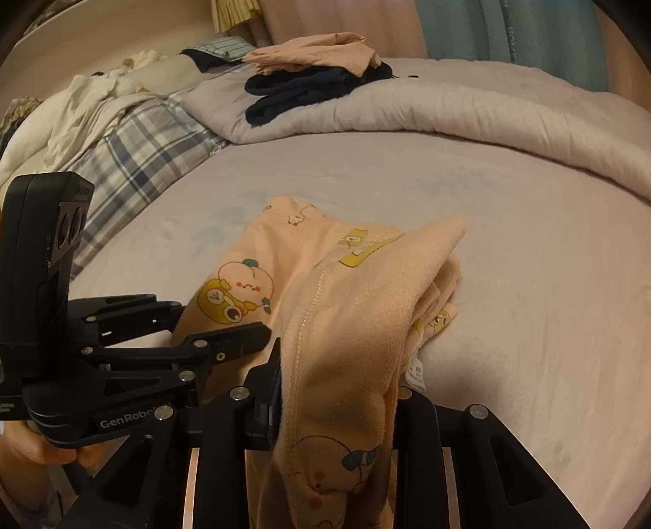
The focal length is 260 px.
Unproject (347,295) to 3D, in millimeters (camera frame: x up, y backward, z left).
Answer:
(-11, -94, -8)

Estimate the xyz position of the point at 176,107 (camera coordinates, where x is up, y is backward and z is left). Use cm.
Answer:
(49.8, -58.9, 46.2)

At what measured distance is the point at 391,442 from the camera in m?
0.063

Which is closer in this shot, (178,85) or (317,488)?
(317,488)

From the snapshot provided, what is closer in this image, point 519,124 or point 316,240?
point 316,240

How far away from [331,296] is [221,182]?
42.1 cm

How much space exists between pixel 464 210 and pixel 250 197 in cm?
27.4

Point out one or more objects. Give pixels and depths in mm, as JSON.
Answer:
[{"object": "plaid blanket", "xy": [135, 151], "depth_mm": 474}]

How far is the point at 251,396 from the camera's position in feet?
0.244

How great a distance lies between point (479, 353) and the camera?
11.9 centimetres

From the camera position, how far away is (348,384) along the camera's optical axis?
7.1 cm

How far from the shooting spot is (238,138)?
57.6 cm

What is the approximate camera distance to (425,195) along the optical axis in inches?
9.43

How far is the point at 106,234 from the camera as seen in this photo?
44.7 cm

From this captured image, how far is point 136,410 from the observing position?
0.060 metres

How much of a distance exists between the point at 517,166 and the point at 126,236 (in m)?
0.701

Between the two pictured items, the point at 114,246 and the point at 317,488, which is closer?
the point at 317,488

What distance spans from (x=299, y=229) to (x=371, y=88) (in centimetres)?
36.2
